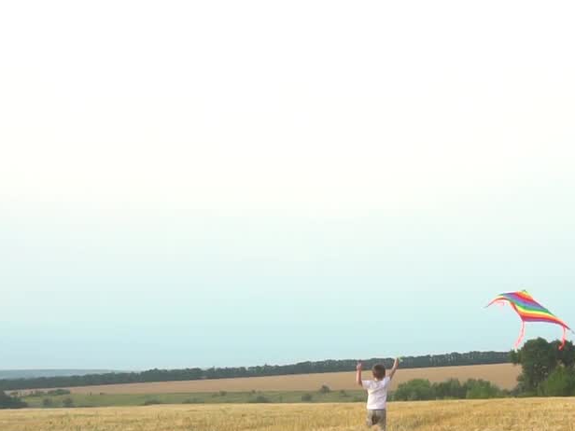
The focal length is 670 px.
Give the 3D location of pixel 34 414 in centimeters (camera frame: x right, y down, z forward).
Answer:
(-1160, 925, 3186)

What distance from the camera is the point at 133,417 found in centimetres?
2606

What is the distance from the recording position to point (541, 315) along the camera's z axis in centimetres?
1797

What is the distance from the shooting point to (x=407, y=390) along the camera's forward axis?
7557 centimetres

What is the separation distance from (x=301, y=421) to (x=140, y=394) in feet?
167

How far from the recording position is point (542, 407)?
24406mm

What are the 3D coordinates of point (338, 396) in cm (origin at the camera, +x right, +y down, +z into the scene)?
(467, 1633, 5965)

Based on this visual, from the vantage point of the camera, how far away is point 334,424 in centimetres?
1764

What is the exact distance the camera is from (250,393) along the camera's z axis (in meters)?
62.7

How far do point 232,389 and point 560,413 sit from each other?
173ft

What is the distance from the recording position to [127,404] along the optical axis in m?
54.5

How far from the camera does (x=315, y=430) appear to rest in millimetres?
15328

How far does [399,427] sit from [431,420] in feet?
8.13

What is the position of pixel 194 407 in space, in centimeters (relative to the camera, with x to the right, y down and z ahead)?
(-515, 1083, 3796)

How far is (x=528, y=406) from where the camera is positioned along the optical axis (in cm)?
2597
